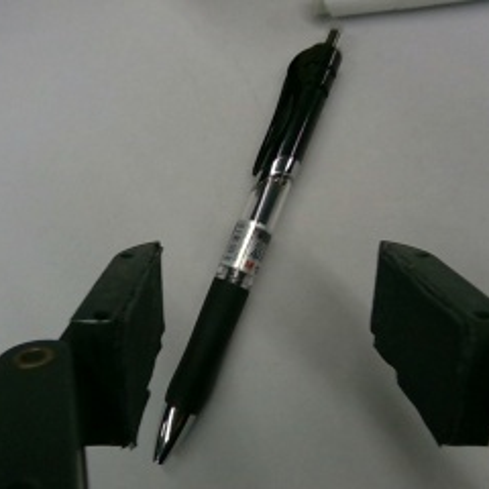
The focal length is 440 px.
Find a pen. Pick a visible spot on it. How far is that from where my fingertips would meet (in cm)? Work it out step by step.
Where the fingertips would meet: pixel (264, 270), depth ≈ 11.2 cm
Pen: pixel (312, 68), depth ≈ 14.7 cm
Ahead = object depth - fingertip depth = 14.7 - 11.2 = 3.5 cm
Right of the fingertips ≈ 1.9 cm
Down from the fingertips ≈ -6.5 cm
Total distance = √(ahead² + right² + down²) = √(3.5² + 1.9² + (-6.5)²) = 7.6 cm
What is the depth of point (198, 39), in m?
0.165
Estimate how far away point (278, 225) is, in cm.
14.1
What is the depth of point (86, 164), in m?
0.158
